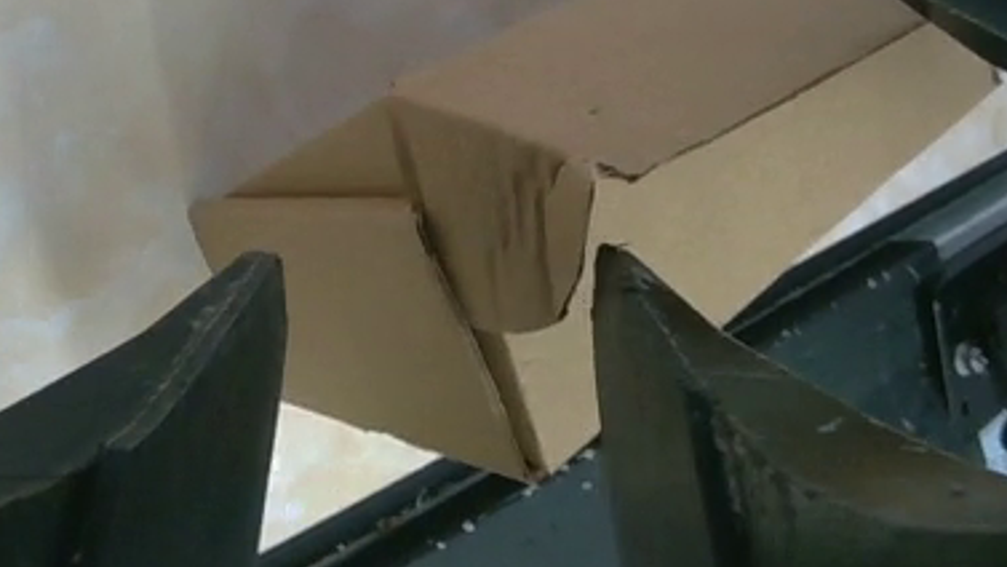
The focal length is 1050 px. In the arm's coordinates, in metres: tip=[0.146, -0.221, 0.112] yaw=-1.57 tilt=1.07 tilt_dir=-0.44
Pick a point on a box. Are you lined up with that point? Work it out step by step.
Box: at (701, 113)
Spot straight below the gripper: (157, 247)
Error right in the picture ≈ 0.046 m
Error up in the picture ≈ 0.024 m
Picture right, in the arm's axes = (cos(yaw), sin(yaw)) = (cos(-1.57), sin(-1.57)) = (0.001, -1.000)
Picture up, in the arm's axes = (-sin(yaw), cos(yaw)) = (1.000, 0.001)
Move = error right × picture right + error up × picture up = 0.046 × (0.001, -1.000) + 0.024 × (1.000, 0.001) = (0.024, -0.046) m
Goal = tip + move = (0.146, -0.221) + (0.024, -0.046) = (0.170, -0.267) m
Distance to move = √(0.024² + (-0.046)²) = 0.052 m
Lined up (within 0.02 m)? 0.052 ≥ 0.02, so no
